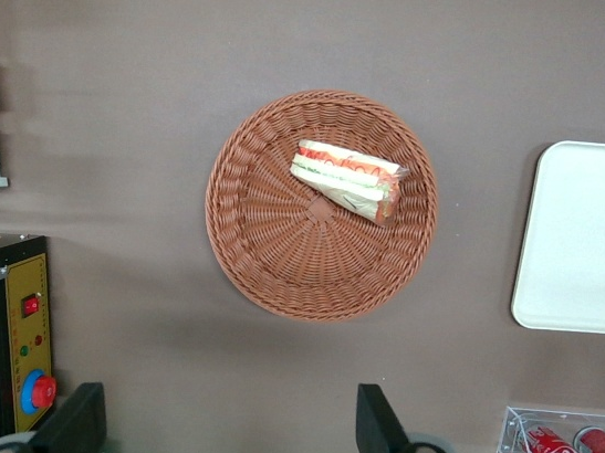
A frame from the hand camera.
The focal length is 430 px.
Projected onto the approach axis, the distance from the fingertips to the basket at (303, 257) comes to 16.9 inches.
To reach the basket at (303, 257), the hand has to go right.
